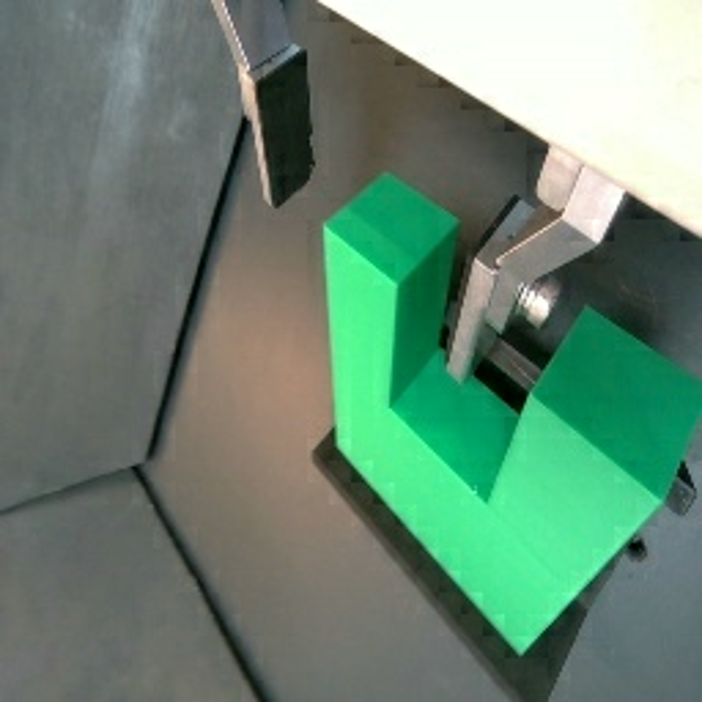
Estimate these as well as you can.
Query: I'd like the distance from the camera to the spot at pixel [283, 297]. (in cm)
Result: 26.7cm
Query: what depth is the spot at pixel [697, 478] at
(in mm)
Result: 155mm
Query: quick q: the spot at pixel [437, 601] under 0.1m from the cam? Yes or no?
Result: No
